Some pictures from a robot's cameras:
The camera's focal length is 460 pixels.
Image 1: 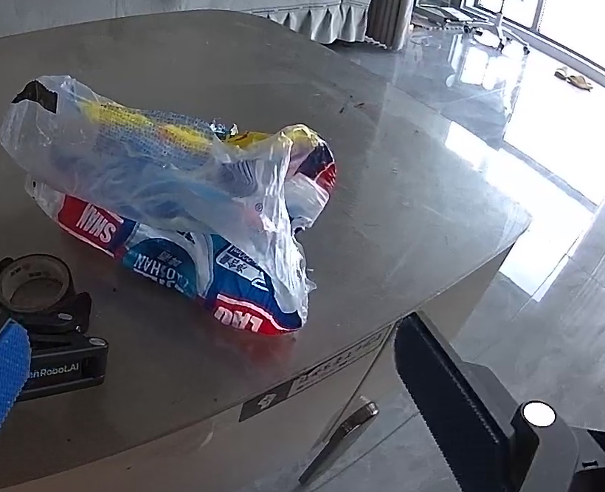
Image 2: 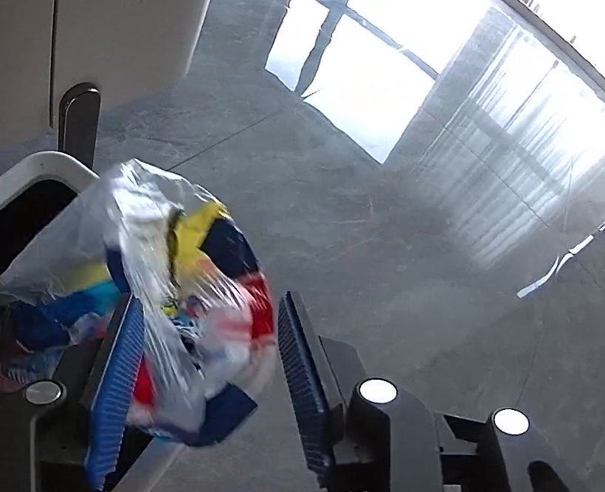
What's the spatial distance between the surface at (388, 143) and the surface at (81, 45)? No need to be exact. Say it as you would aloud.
seventy-five centimetres
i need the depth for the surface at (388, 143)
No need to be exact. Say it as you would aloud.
one hundred one centimetres
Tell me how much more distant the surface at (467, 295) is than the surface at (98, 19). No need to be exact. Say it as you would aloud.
forty-six centimetres
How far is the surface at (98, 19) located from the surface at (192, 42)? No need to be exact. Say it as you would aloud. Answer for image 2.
seventeen centimetres
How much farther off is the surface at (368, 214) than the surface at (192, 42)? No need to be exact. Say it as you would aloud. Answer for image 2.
thirty-two centimetres
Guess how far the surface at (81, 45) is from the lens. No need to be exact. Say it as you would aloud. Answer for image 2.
thirty-eight centimetres
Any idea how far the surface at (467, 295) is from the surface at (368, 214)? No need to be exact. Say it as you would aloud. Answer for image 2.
twenty-five centimetres
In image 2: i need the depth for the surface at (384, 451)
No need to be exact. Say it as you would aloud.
seven centimetres
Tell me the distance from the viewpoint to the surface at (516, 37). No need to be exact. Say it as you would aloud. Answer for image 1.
two hundred ninety centimetres
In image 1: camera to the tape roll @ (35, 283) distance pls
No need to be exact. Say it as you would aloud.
twenty-four centimetres
